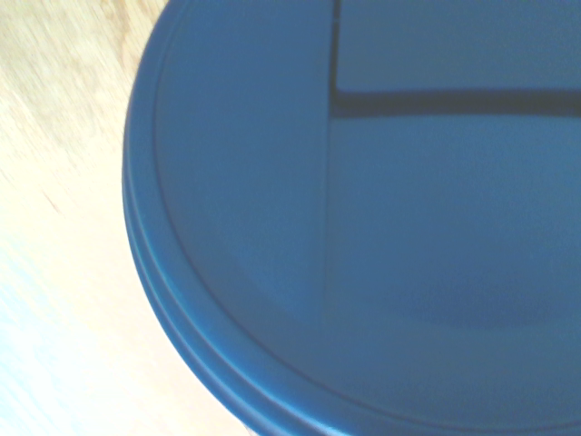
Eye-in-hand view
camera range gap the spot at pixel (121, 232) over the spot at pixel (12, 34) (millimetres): 85
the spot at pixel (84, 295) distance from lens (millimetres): 376
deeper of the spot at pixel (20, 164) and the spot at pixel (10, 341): spot at pixel (10, 341)
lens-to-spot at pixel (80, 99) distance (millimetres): 297
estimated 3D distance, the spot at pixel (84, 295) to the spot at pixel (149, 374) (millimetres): 98
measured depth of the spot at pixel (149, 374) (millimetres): 436
